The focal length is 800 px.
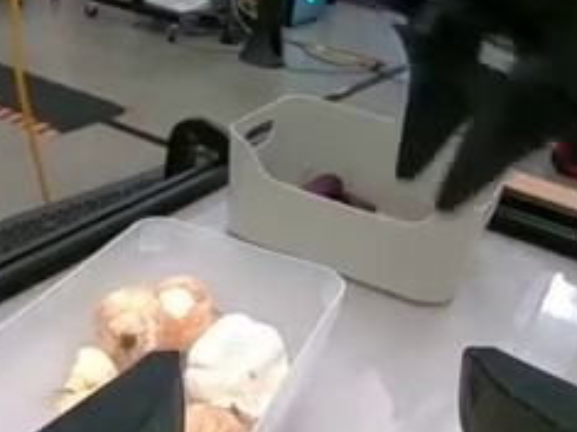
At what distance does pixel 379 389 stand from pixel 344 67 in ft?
12.32

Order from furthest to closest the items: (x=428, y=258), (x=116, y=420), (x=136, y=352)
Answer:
(x=428, y=258)
(x=136, y=352)
(x=116, y=420)

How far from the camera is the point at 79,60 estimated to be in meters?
3.81

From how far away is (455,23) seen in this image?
0.37 metres

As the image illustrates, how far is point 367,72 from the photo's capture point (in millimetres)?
4076

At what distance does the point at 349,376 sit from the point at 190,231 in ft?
0.42

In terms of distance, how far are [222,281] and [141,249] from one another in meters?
0.05

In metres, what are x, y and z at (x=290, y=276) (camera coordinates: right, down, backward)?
(0.001, 0.035, -0.464)

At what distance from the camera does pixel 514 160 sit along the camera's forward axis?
1.243ft

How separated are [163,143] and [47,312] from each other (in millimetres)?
2673

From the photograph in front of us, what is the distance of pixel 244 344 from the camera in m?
0.43

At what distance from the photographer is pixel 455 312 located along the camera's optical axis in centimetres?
56.4

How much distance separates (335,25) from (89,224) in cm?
432.9

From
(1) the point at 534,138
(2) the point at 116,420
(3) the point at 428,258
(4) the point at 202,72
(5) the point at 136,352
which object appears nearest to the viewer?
(2) the point at 116,420

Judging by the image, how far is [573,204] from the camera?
0.76m

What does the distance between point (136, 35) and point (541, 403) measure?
14.488 feet

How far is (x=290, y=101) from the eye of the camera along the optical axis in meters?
0.67

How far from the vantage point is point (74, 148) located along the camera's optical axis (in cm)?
287.5

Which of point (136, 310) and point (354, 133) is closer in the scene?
point (136, 310)

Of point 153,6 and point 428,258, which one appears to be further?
point 153,6

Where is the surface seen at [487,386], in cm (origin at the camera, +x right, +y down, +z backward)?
(2.3, 2.0, -9.5)

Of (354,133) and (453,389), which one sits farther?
(354,133)

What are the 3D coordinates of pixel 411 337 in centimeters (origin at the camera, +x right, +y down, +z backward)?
(8.0, 8.1, -52.7)
